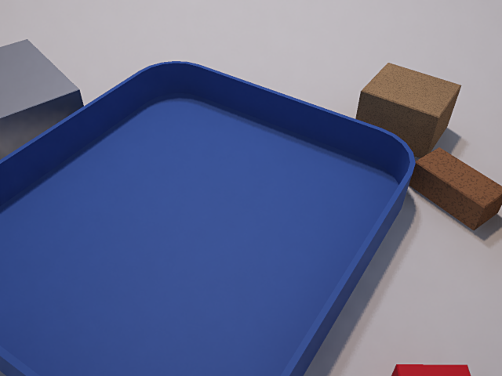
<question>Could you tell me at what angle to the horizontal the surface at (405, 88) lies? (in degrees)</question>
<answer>0</answer>
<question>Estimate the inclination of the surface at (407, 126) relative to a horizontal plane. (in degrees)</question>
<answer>90</answer>
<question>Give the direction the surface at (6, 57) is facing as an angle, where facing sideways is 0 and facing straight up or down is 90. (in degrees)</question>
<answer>90</answer>
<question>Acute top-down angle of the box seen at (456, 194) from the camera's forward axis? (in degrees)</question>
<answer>38</answer>
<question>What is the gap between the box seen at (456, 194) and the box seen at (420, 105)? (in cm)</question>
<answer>1.1</answer>
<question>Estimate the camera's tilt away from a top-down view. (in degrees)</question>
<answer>47</answer>
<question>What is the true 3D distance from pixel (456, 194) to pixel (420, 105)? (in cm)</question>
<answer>7.7</answer>
